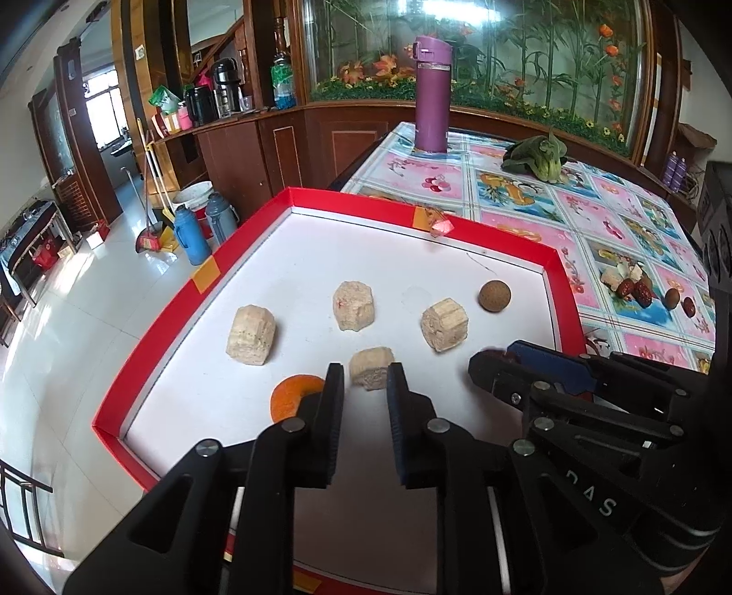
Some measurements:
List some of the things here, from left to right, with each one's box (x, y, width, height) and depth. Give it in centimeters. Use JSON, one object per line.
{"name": "white bucket", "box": [171, 181, 43, 30], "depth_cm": 139.7}
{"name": "blue thermos", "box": [174, 206, 38, 60], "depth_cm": 127.2}
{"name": "black coffee maker", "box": [184, 86, 35, 40], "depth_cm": 100.2}
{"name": "blue thermos", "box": [205, 192, 34, 54], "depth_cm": 133.5}
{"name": "black coffee maker", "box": [210, 58, 41, 60], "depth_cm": 115.7}
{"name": "beige yam chunk", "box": [226, 304, 50, 61], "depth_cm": 13.9}
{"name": "orange tangerine", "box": [270, 374, 54, 49], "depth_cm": 11.4}
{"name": "beige yam chunk", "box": [333, 281, 42, 50], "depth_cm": 16.0}
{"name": "beige yam chunk", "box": [349, 346, 46, 45], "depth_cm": 13.2}
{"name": "purple bottle", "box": [413, 36, 39, 117], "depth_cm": 43.0}
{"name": "beige yam chunk", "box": [421, 298, 47, 54], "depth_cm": 14.7}
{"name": "green leafy vegetable", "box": [501, 129, 66, 55], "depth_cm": 34.5}

